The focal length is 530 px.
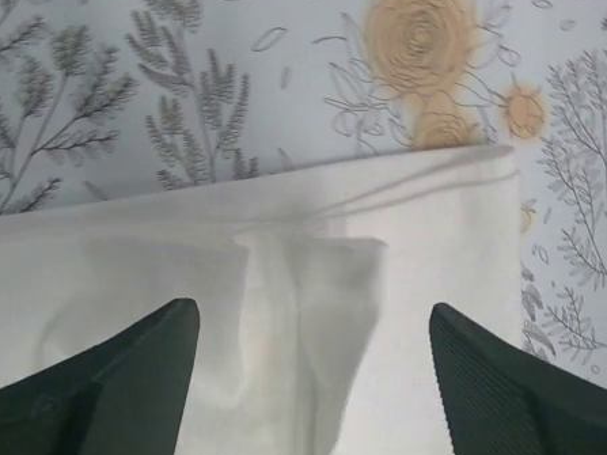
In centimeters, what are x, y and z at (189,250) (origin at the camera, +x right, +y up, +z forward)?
(-4.1, -0.8, 19.0)

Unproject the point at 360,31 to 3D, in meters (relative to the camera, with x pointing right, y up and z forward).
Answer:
(0.020, 0.069, 0.192)

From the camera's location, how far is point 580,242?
9.45 inches

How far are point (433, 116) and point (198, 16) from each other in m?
0.09

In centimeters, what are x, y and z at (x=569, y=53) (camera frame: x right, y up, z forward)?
(10.9, 7.1, 21.8)

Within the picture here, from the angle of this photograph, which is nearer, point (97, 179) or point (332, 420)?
point (97, 179)

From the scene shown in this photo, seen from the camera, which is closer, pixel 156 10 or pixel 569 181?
pixel 156 10

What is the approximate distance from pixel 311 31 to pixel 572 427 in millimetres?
155

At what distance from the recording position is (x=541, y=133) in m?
0.22

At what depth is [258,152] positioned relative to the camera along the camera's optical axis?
190mm

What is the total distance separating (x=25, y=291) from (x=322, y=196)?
0.11 m

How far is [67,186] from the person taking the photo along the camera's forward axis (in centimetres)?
17.5

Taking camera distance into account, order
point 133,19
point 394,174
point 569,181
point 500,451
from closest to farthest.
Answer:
point 500,451, point 133,19, point 394,174, point 569,181

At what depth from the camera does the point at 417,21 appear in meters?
0.20

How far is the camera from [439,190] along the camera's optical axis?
0.21m

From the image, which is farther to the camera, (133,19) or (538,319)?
(538,319)

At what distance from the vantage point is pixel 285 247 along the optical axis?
0.658ft

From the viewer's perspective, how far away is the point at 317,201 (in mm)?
200

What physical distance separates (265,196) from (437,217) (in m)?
0.07

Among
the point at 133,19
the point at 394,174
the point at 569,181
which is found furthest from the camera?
the point at 569,181

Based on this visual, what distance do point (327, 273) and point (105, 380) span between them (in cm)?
12.6

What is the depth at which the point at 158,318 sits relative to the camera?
126 millimetres

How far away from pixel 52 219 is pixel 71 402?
112 millimetres
